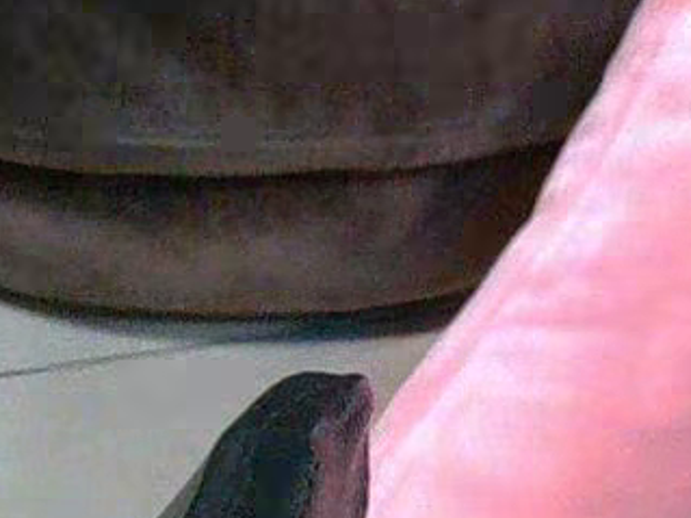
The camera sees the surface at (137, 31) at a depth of 344 mm.
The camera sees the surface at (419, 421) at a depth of 351 mm.
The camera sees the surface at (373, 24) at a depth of 342 mm.
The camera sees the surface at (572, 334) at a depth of 333 mm.
